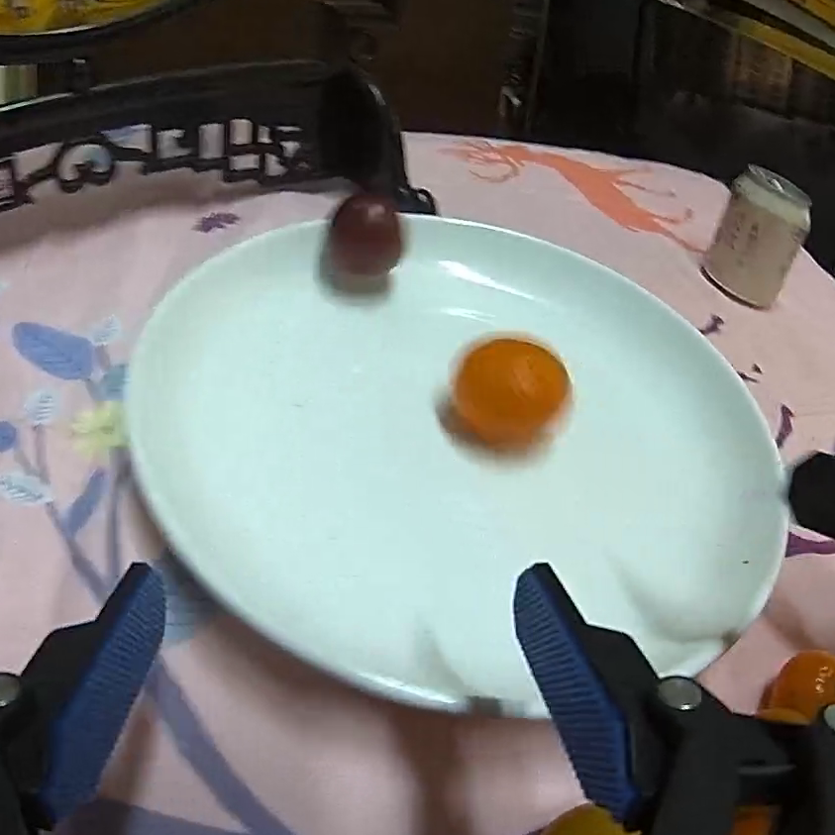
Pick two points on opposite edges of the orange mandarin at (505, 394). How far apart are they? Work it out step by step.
Actual span ≈ 4.3 cm
Opposite edges: (452, 374), (561, 416)
Apparent span = √((561 − 452)² + (416 − 374)²) = 117 px
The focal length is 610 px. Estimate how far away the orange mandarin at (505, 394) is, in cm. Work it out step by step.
Depth = focal length × actual span ÷ apparent span = 610 × 4.3 ÷ 117 = 22.4 cm
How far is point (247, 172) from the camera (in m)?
0.360
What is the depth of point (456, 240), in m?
0.305
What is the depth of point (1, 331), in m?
0.253
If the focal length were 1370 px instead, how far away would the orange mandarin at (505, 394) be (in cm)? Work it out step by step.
Depth = focal length × actual span ÷ apparent span = 1370 × 4.3 ÷ 117 = 50.4 cm
